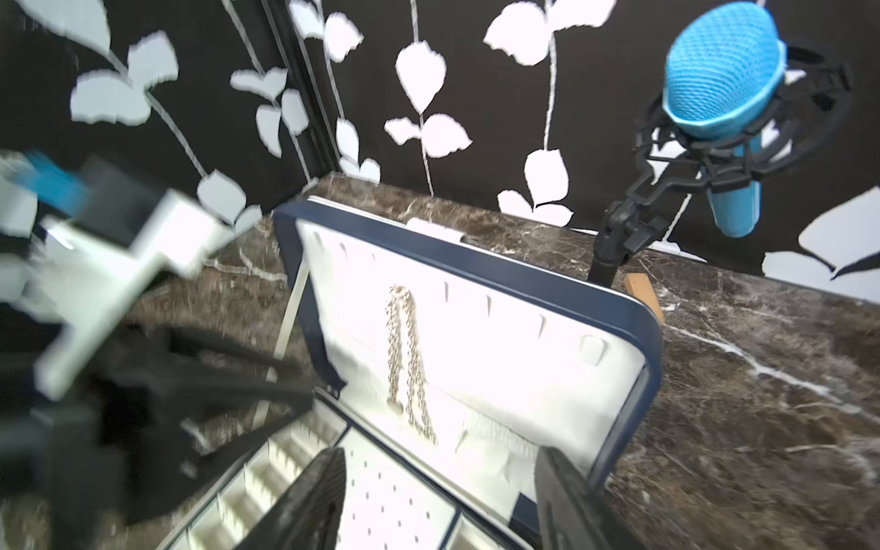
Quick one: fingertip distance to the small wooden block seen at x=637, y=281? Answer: 40.7 cm
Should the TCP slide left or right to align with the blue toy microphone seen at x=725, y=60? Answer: right
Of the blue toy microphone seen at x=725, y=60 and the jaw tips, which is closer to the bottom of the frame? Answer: the jaw tips
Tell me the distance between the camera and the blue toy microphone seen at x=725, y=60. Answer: 15.0 cm
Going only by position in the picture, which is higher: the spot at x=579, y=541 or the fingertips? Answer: the fingertips
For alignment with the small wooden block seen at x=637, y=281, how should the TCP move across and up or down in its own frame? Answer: right by 26.0 cm, then down by 9.0 cm
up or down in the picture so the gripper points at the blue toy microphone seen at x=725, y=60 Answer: up
